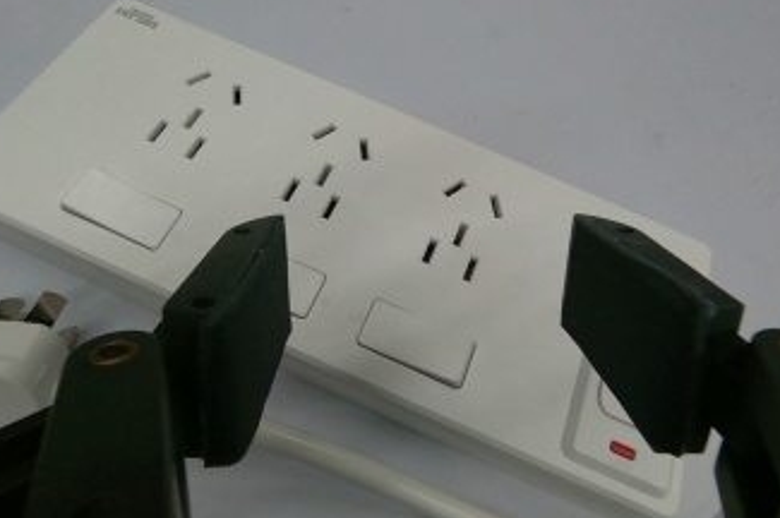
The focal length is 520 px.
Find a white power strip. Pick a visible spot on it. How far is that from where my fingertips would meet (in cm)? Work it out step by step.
Where the fingertips would meet: at (440, 258), depth ≈ 11.2 cm
White power strip: at (171, 137), depth ≈ 15.3 cm
Forward = object depth - fingertip depth = 15.3 - 11.2 = 4.1 cm
Right of the fingertips ≈ -7.5 cm
Down from the fingertips ≈ -3.5 cm
Straight-line distance = sqrt(forward^2 + right^2 + down^2) = sqrt(4.1^2 + (-7.5)^2 + (-3.5)^2) = 9.2 cm
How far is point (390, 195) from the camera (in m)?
0.154
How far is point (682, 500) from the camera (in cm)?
15.2
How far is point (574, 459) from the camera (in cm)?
12.9
